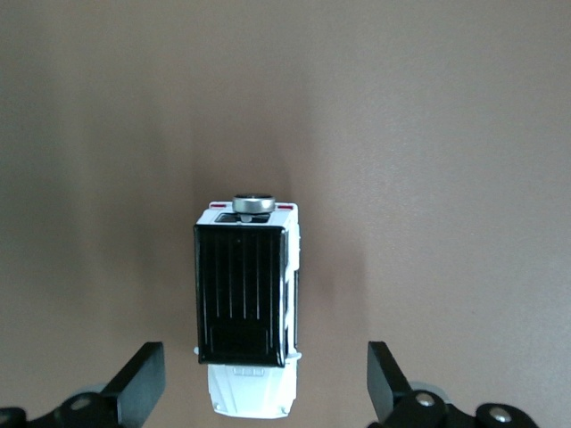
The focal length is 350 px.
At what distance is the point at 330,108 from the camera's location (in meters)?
0.19

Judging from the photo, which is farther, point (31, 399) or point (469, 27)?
point (31, 399)

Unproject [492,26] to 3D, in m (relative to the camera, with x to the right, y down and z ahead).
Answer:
(0.107, -0.101, 0.181)

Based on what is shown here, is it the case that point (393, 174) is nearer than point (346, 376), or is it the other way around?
point (393, 174)

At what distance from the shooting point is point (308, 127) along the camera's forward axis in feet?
0.64

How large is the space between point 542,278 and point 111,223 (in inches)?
10.27

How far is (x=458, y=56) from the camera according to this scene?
0.18 metres

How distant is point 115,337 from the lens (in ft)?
0.74

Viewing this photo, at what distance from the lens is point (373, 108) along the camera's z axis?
0.628ft

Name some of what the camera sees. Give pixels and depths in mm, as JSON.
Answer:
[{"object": "white hood", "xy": [250, 392], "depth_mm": 172}, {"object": "round silver knob", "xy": [253, 205], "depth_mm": 163}]

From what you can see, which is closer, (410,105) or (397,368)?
(397,368)

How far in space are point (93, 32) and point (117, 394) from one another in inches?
7.48

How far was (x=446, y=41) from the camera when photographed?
7.22 inches

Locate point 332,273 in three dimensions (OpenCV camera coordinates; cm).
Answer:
(2.7, 3.3, 20.9)

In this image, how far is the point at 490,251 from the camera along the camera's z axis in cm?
20.1

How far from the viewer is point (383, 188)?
199 millimetres

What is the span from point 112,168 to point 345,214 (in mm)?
142

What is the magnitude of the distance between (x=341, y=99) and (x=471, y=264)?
122 mm
